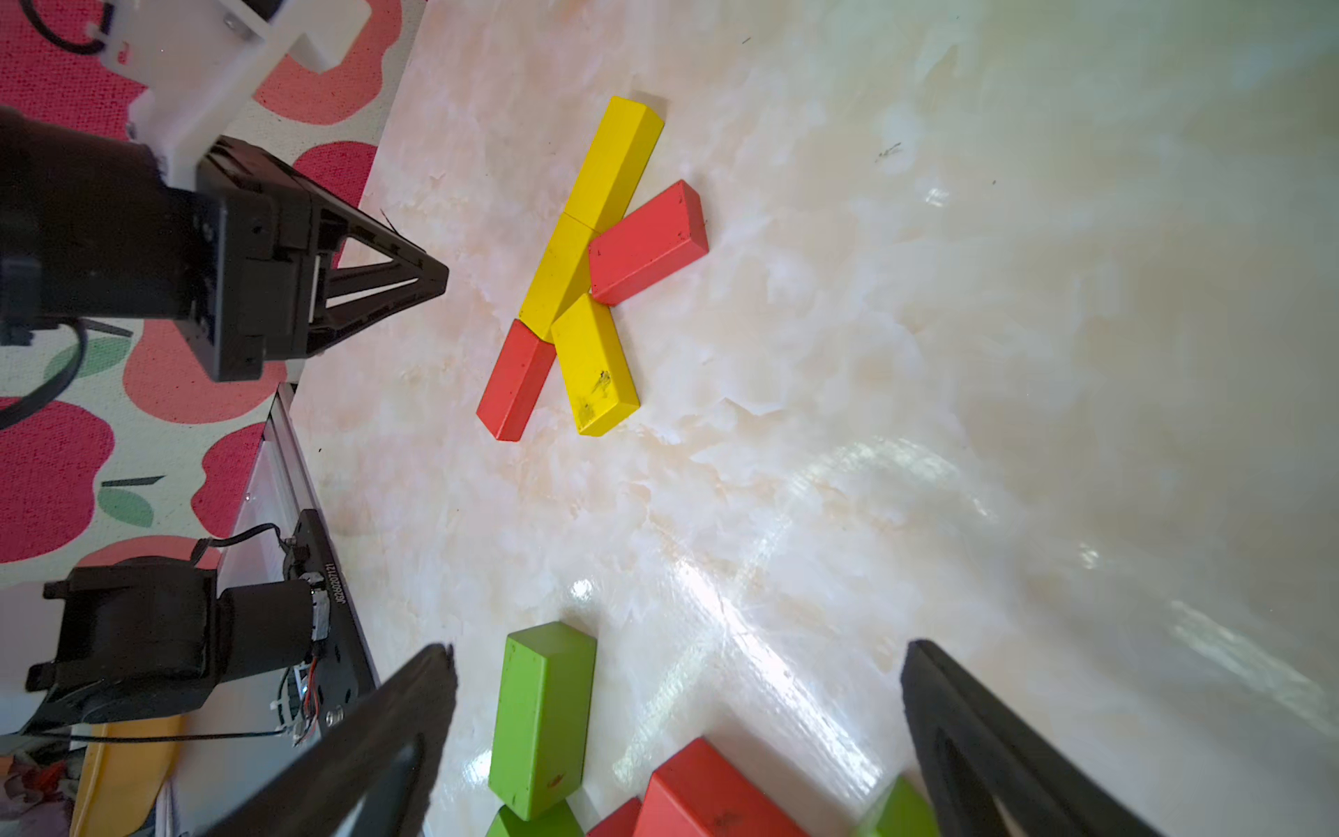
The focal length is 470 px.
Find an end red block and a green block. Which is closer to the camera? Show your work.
End red block: at (704, 800), depth ≈ 15.6 cm
Green block: at (551, 652), depth ≈ 20.4 cm
Depths: 15.6 < 20.4
Closer to the camera: end red block
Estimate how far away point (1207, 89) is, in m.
0.124
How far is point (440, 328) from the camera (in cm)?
34.7
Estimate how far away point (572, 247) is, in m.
0.248
